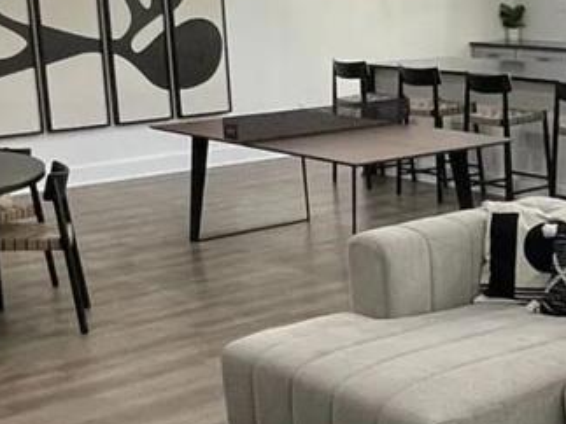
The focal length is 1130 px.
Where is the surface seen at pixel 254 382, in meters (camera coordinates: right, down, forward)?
(-0.08, 0.55, 3.68)

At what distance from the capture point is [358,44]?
1040cm

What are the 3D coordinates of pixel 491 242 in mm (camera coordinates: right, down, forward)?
(758, 110, 4059)

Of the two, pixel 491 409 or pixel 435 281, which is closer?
pixel 491 409

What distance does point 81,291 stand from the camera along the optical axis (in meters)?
5.43

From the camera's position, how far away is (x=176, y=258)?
669 cm

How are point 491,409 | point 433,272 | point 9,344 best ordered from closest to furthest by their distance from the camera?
point 491,409 < point 433,272 < point 9,344

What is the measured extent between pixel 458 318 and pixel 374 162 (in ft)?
6.53

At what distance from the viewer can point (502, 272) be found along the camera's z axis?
4.04 m

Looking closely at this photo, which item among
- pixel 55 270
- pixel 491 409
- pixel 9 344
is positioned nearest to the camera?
pixel 491 409

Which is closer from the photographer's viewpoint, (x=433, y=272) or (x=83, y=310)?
(x=433, y=272)

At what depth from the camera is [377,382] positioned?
331cm

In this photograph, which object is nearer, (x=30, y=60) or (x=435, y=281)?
(x=435, y=281)

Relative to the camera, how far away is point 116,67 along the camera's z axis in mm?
9049

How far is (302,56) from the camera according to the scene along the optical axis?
10033 mm

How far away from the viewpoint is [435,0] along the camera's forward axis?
10.9 metres

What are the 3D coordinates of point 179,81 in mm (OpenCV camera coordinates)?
(-791, -1035, 9379)

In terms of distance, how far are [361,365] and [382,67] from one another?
5.41 meters

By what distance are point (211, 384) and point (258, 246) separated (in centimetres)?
237

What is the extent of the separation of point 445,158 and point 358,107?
72cm

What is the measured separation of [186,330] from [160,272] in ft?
3.70

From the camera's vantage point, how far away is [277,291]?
584cm

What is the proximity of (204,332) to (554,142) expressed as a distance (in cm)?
323
